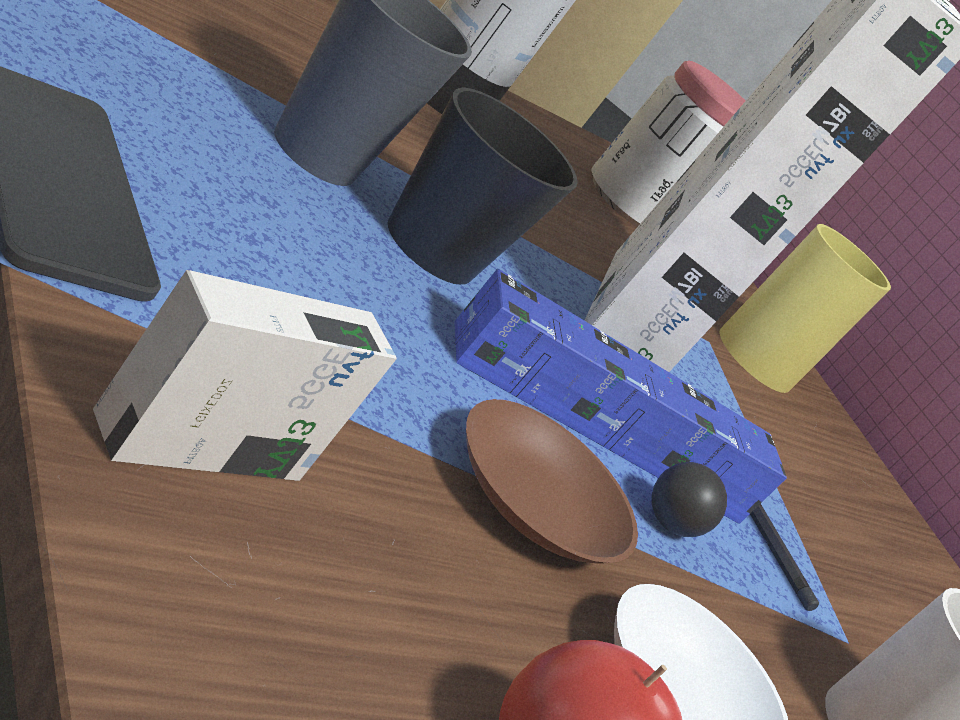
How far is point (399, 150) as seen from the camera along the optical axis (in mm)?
872

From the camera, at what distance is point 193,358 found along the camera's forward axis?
0.46 metres

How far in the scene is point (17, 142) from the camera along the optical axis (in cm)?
57.9

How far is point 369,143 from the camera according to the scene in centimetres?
75.3

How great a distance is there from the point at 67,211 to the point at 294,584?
196 millimetres

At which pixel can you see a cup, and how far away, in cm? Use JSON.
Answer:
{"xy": [477, 187], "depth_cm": 72.4}

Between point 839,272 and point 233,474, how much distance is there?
1.815 feet

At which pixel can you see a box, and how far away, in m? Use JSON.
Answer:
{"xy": [241, 380], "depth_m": 0.477}

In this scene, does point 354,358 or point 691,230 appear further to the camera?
point 691,230

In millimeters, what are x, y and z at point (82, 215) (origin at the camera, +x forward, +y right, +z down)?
(568, -171, -62)

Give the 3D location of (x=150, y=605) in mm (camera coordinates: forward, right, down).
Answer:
(439, -109, 81)

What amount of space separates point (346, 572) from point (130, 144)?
0.875 feet

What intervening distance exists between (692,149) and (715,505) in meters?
0.42

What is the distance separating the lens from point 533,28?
3.110ft

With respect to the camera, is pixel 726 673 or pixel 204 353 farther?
pixel 726 673

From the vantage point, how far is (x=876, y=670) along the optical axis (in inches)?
25.71

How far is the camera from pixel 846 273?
36.62 inches

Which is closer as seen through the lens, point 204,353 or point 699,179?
point 204,353

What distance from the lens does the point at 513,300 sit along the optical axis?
696 mm
